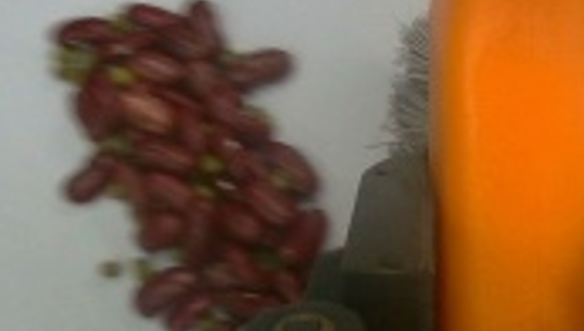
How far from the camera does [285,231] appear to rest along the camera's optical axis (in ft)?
0.585

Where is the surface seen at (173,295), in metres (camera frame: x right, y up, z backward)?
(-0.027, -0.031, -0.181)

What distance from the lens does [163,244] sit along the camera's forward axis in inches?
7.21

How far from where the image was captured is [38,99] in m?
0.202

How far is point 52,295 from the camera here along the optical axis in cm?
18.8

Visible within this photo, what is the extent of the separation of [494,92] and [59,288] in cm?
14.1

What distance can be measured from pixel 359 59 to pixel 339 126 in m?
0.019

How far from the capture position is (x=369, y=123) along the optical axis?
187mm

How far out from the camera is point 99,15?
20.6 centimetres

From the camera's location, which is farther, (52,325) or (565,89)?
(52,325)

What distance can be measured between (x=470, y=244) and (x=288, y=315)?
2.1 cm

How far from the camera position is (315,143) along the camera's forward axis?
7.40 inches

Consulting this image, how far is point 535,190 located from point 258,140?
117mm

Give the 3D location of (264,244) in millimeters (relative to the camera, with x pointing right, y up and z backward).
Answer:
(-6, -19, -178)

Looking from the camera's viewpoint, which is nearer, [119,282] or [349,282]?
[349,282]

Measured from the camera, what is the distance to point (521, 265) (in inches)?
3.05

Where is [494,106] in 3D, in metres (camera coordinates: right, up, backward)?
(0.021, 0.006, -0.074)

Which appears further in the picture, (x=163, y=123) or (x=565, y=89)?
(x=163, y=123)

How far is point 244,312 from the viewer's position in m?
0.177

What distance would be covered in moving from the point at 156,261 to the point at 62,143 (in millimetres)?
39
